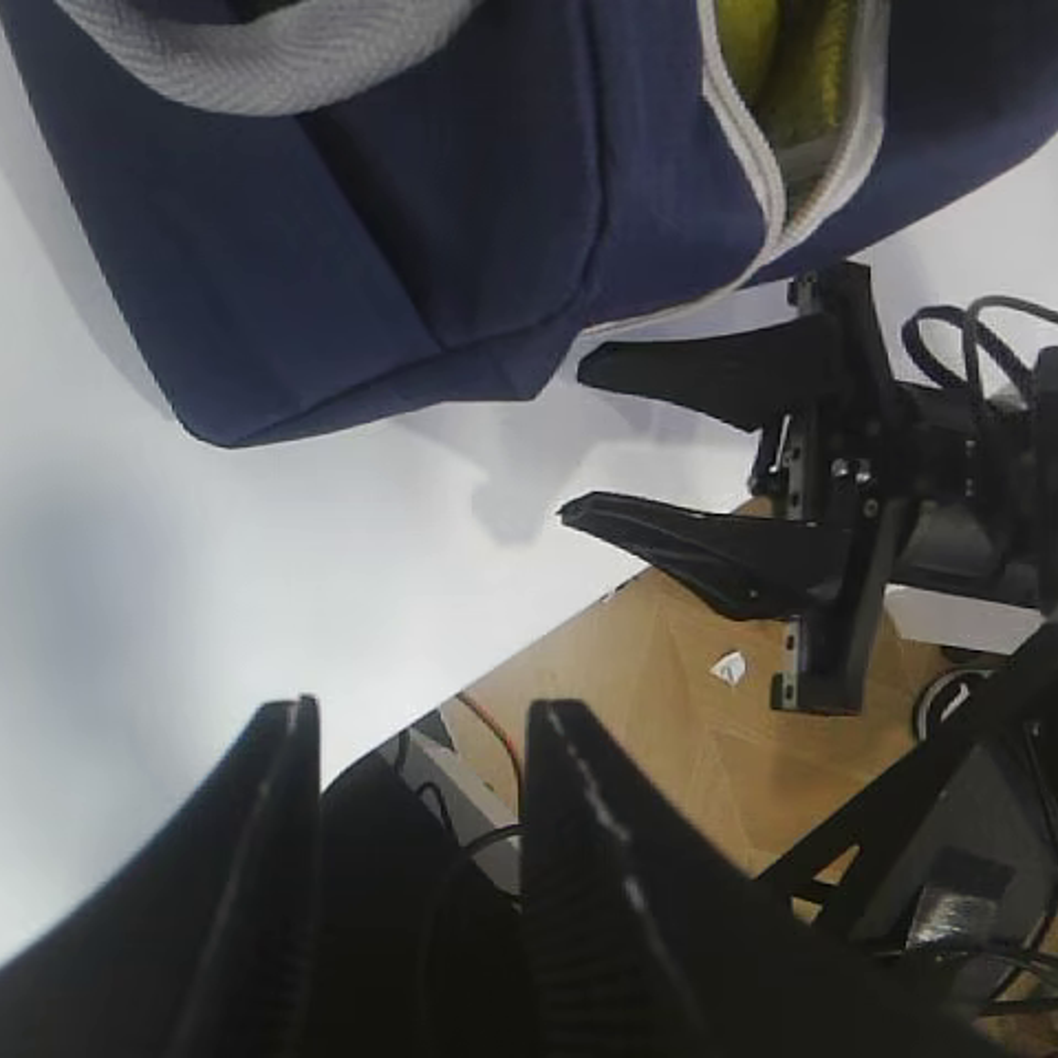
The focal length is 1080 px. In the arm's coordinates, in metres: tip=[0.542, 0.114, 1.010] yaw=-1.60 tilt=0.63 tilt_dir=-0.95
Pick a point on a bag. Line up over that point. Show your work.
Bag: pixel (402, 247)
Going straight down, the gripper lands at: (25, 594)
Error right in the image: about 0.040 m
Error up in the image: about 0.077 m
Image right, in the arm's axes = (cos(yaw), sin(yaw)) = (cos(-1.60), sin(-1.60)) = (-0.029, -1.000)
Image up, in the arm's axes = (-sin(yaw), cos(yaw)) = (1.000, -0.029)
Move = error right * image right + error up * image up = 0.040 * (-0.029, -1.000) + 0.077 * (1.000, -0.029) = (0.076, -0.042) m
New position = tip + move = (0.542, 0.114) + (0.076, -0.042) = (0.618, 0.072) m
Length of the move = sqrt(0.076^2 + (-0.042)^2) = 0.087 m
Lined up already (within 0.02 m)? 0.087 >= 0.02, so no
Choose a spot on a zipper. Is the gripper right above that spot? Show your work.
Zipper: pixel (862, 122)
Going straight down, the gripper lands at: (25, 594)
Error right in the image: about 0.135 m
Error up in the image: about 0.110 m
Image right, in the arm's axes = (cos(yaw), sin(yaw)) = (cos(-1.60), sin(-1.60)) = (-0.029, -1.000)
Image up, in the arm's axes = (-sin(yaw), cos(yaw)) = (1.000, -0.029)
Move = error right * image right + error up * image up = 0.135 * (-0.029, -1.000) + 0.110 * (1.000, -0.029) = (0.106, -0.138) m
New position = tip + move = (0.542, 0.114) + (0.106, -0.138) = (0.648, -0.024) m
Length of the move = sqrt(0.106^2 + (-0.138)^2) = 0.174 m
Lined up (within 0.02 m)? 0.174 >= 0.02, so no
